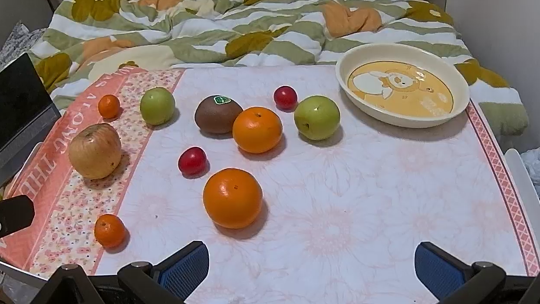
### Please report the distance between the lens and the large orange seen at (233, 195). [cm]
About 29.1 cm from the camera.

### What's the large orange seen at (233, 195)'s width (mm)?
About 57 mm.

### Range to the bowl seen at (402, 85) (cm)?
Close to 46.9 cm.

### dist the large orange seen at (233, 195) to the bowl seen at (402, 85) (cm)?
About 31.3 cm apart.

